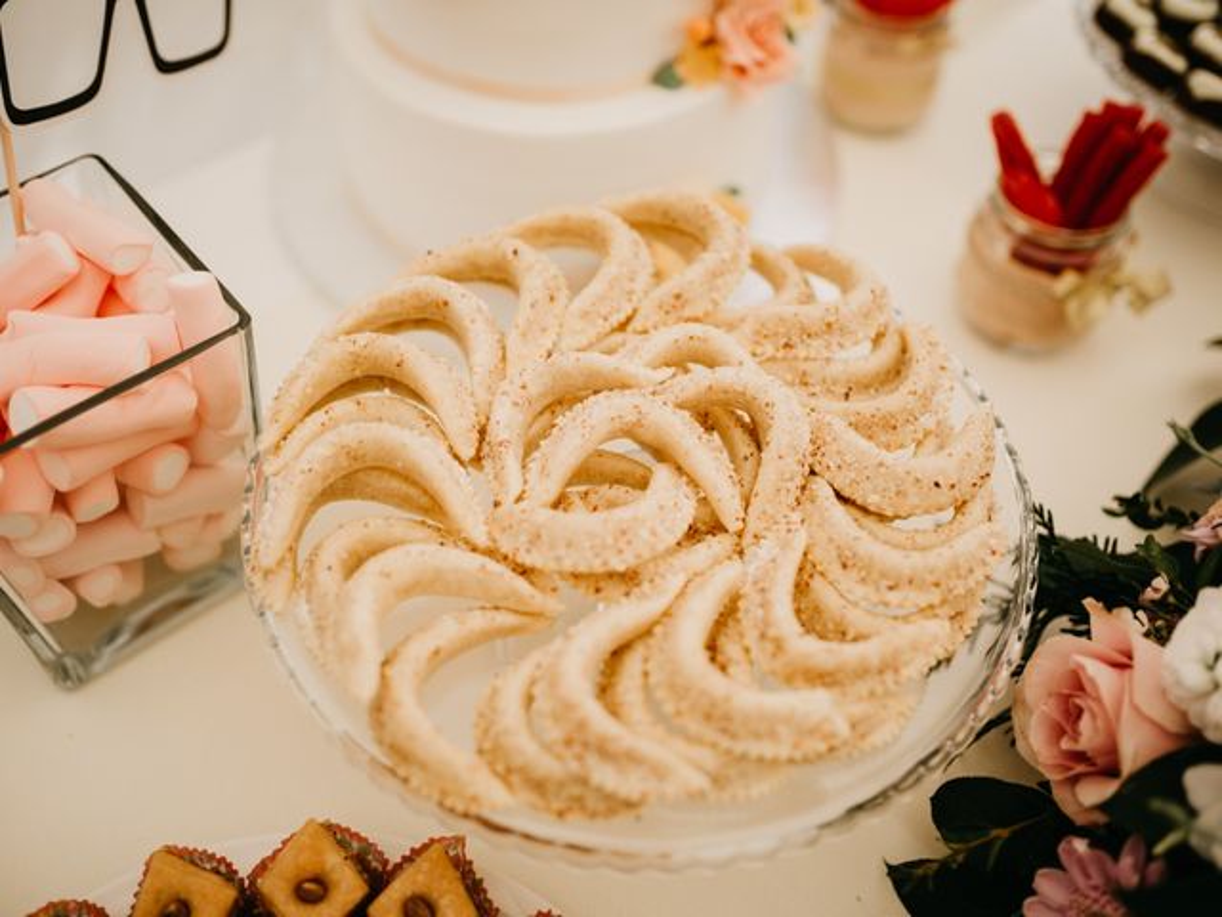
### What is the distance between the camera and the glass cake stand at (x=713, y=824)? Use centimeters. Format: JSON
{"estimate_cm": 59.8}

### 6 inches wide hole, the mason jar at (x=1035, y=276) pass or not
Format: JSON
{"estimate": true}

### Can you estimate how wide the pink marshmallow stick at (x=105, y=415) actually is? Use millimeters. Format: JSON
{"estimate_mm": 20}

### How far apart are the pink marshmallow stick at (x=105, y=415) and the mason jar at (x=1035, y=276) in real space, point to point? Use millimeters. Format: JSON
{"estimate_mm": 469}

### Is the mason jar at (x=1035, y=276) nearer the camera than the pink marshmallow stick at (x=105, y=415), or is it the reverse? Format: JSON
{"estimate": "pink marshmallow stick"}

